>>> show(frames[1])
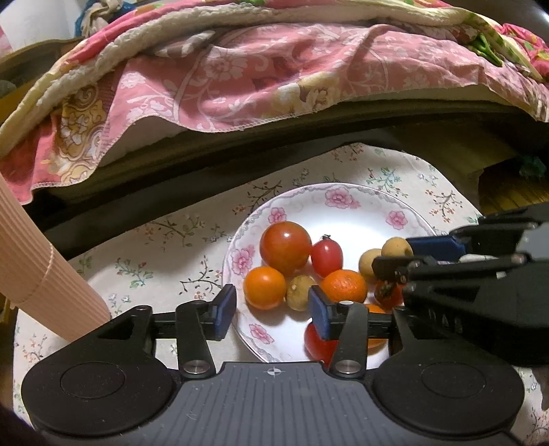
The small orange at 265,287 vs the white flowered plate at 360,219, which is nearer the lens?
small orange
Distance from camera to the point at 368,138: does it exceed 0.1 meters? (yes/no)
Yes.
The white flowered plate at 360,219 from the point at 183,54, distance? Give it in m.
0.221
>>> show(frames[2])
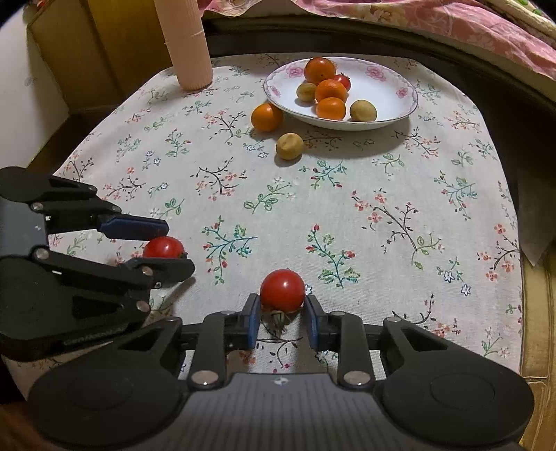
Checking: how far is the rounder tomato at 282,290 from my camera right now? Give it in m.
0.139
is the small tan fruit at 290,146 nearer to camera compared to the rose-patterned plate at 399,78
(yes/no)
Yes.
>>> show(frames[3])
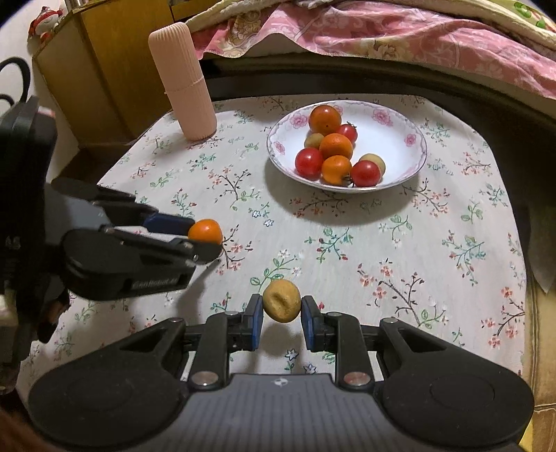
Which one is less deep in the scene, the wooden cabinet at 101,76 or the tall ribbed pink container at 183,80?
tall ribbed pink container
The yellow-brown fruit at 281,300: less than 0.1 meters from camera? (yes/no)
No.
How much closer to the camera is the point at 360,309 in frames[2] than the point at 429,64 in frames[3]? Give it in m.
0.102
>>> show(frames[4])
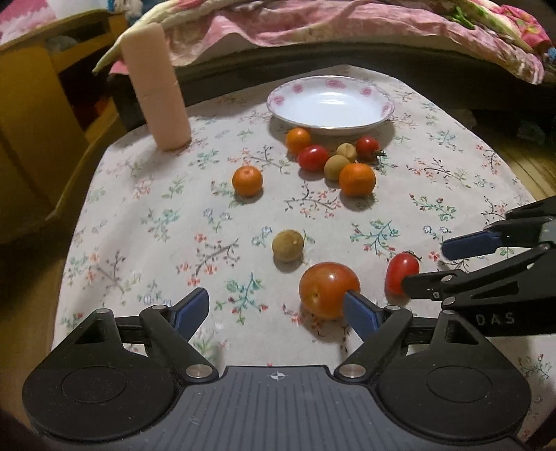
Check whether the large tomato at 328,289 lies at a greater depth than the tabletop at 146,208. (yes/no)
No.
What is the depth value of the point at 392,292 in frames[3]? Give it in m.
0.195
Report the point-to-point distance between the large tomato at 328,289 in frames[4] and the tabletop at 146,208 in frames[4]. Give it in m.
0.222
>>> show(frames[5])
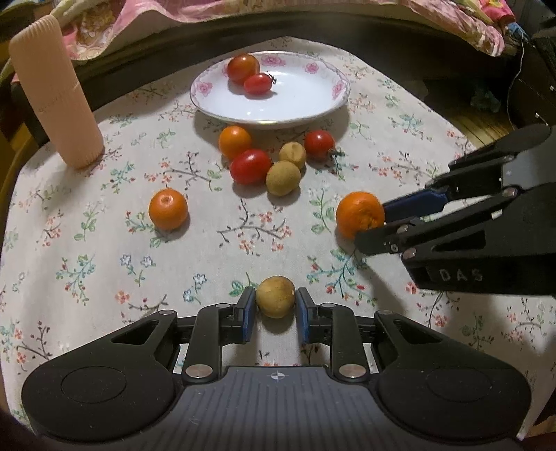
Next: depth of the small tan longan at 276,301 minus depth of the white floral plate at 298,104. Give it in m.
-0.136
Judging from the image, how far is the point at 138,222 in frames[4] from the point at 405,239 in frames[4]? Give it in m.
0.274
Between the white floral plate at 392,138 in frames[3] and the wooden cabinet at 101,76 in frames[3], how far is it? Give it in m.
0.777
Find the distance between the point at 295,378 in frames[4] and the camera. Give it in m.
0.058
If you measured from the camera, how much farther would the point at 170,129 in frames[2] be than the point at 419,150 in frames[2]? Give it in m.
0.052
